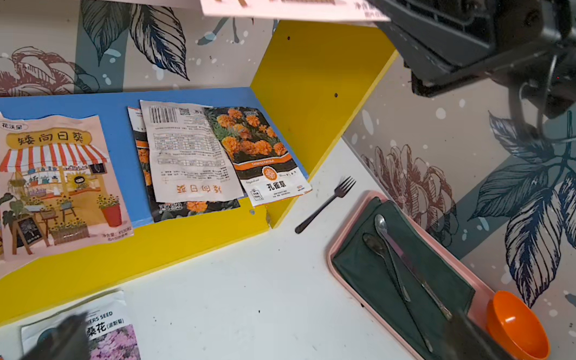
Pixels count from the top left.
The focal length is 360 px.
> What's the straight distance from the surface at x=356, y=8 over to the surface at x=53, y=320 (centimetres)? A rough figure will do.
47 cm
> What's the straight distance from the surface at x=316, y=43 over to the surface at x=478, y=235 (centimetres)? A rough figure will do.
57 cm
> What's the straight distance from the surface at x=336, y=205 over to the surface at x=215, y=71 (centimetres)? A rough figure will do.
38 cm
